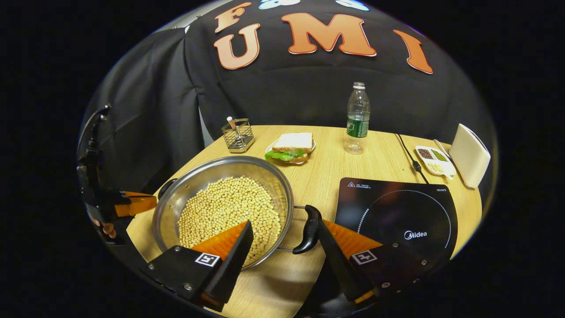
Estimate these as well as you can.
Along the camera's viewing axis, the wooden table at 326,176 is 34.6 centimeters out.
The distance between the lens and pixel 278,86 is 56.9 centimeters.
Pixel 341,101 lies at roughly 52.3 centimeters from the camera.
